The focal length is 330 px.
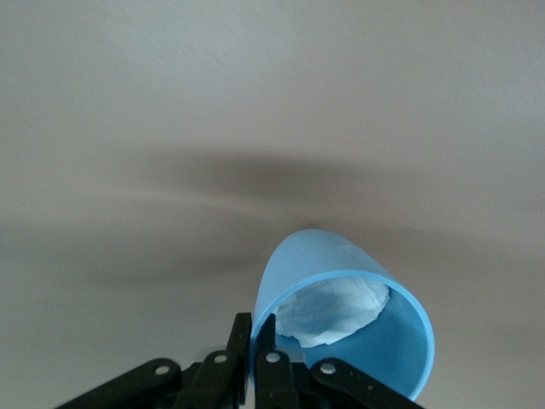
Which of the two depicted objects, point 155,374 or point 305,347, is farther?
point 305,347

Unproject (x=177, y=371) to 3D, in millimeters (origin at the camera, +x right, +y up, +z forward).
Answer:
(-33, -55, 110)

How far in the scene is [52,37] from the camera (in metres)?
0.22

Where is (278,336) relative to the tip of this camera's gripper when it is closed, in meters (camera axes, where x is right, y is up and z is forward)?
(0.012, -0.015, 0.033)

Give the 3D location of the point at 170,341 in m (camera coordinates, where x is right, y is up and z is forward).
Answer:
(-0.101, -0.128, 0.316)

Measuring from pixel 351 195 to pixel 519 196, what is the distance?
16.2 centimetres

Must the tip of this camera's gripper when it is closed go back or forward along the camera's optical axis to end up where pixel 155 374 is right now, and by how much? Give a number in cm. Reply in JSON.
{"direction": "back", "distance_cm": 5.8}

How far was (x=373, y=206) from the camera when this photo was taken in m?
0.29

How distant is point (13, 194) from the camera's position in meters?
0.26

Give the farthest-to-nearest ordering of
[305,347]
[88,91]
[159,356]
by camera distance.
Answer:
[159,356]
[88,91]
[305,347]

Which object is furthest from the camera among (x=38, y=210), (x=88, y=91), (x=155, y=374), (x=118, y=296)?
(x=118, y=296)

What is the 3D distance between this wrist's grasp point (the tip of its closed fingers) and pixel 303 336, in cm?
5.3

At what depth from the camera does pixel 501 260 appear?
1.066 feet

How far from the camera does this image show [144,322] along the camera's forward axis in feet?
1.00

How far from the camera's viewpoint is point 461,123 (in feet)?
0.90

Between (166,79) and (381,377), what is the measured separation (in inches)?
9.33

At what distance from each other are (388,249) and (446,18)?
7.54 inches

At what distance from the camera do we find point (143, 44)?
23.0 cm

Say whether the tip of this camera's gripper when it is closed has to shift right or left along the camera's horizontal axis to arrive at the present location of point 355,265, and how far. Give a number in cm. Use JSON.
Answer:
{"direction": "right", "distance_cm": 5.0}

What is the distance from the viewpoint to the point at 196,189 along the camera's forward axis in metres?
0.27

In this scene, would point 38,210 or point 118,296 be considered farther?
point 118,296

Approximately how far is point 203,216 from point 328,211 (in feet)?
0.35

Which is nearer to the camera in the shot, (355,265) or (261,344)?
(261,344)

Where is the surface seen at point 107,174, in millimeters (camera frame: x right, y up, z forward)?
(-131, 27, 257)

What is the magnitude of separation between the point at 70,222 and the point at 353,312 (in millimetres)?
231

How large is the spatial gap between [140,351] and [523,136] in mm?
400

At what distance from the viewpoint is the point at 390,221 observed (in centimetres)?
29.7
